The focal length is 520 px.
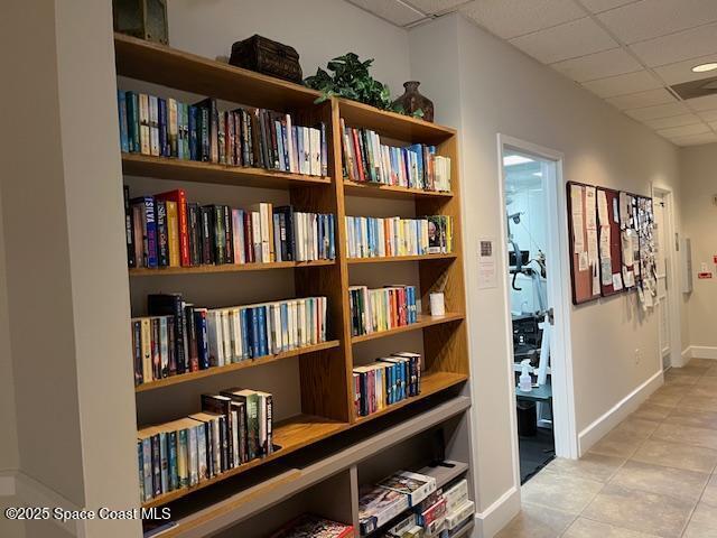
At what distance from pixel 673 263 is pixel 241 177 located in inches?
240

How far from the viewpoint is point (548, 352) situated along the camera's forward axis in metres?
4.16

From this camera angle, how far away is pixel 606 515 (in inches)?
114

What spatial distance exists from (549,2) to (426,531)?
259cm

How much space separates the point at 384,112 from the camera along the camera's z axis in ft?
7.41

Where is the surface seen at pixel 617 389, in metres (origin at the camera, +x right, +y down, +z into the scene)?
(2.19, 1.02, 4.38)

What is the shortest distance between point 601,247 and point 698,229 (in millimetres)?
3492

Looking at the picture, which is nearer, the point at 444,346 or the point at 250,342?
the point at 250,342

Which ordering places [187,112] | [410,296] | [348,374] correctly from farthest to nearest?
[410,296] > [348,374] > [187,112]

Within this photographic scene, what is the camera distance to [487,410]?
9.21ft

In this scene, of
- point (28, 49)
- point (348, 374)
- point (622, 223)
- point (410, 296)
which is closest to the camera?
point (28, 49)

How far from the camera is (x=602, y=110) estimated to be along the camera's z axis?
436 cm

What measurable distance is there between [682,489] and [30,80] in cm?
379

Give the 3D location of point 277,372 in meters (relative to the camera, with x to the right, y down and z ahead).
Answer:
(-0.33, 0.42, 2.11)

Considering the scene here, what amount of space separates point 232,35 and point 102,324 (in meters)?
1.24

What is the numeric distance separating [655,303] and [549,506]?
319cm

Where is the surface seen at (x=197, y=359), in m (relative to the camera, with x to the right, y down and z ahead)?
(-0.49, 0.28, 1.60)

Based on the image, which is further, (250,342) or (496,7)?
(496,7)

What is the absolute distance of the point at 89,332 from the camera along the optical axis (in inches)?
49.1

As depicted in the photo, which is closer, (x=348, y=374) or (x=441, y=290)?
(x=348, y=374)

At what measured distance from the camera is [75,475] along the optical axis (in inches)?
49.9

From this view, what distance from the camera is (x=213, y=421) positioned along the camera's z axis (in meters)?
1.62

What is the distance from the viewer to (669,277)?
6172 millimetres
